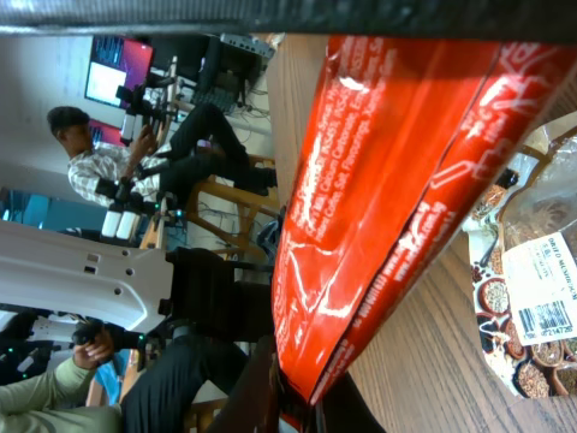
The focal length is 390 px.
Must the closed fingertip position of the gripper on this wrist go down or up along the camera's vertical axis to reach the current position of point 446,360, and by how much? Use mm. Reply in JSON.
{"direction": "down", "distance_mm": 64}

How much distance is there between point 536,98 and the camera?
0.134ft

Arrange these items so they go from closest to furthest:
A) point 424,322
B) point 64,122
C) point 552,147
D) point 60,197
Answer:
point 552,147, point 424,322, point 64,122, point 60,197

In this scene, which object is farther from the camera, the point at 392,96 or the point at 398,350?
the point at 398,350

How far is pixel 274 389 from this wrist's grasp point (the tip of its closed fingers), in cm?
2.3

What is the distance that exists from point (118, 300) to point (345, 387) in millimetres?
295

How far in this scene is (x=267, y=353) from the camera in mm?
82

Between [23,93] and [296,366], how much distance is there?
4.010 m

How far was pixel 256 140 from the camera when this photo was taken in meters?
3.062

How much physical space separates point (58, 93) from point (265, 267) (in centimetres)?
358.7

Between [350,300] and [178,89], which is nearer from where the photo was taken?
[350,300]

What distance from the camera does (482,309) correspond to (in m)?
0.221

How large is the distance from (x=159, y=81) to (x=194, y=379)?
211.2 centimetres

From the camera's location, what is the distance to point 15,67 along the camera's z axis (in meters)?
3.172

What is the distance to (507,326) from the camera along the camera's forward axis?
8.05 inches

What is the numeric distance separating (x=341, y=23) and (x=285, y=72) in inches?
27.56

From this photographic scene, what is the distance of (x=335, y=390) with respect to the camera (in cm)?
6.7

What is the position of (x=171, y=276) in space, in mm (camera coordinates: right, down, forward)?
(-102, 52, 346)

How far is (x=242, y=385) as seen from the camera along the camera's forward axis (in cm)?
6.9

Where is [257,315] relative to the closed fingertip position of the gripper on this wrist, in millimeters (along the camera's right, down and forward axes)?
(-35, 69, 313)

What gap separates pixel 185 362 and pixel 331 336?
1064mm

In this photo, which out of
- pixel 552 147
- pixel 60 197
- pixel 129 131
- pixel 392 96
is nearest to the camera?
pixel 392 96

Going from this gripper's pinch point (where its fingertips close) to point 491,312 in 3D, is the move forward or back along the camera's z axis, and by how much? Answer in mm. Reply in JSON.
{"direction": "forward", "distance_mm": 120}

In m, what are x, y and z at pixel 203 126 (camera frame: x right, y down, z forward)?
(-0.424, -0.451, 1.978)

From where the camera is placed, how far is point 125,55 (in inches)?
102.72

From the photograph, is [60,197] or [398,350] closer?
[398,350]

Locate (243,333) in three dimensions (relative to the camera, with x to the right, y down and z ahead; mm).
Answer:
(-45, 119, 400)
